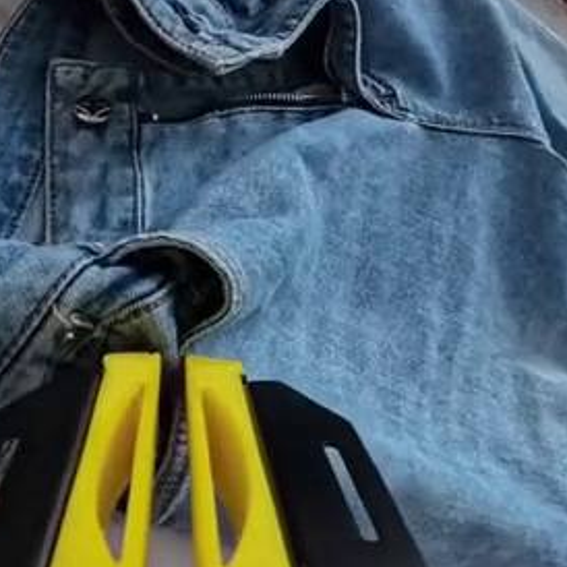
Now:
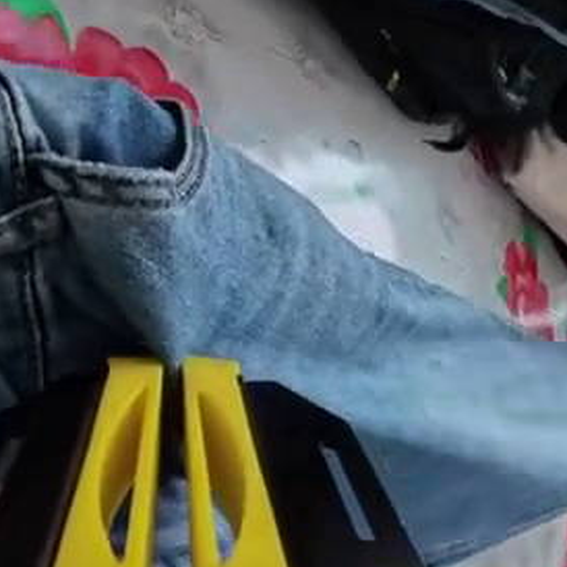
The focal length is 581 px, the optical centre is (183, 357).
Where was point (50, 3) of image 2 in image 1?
out of view
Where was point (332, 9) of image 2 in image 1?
out of view
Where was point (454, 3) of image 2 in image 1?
out of view
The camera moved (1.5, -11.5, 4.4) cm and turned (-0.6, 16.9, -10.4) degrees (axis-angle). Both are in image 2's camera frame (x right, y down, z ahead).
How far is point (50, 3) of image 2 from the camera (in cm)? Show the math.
Match in image 1: out of view, so can't triangulate
Depth ~ 23.7 cm
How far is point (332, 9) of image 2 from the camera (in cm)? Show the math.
Match in image 1: out of view, so can't triangulate
Depth ~ 34.6 cm
